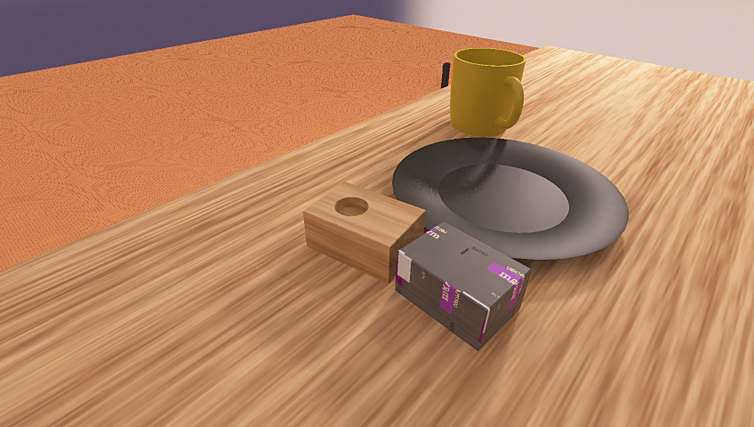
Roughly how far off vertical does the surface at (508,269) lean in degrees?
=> 90
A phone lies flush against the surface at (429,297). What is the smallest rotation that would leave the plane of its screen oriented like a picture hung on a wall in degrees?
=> 0
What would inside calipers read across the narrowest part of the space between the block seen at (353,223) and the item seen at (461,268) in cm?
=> 0.8
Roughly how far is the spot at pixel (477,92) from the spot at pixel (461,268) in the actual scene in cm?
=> 28.3
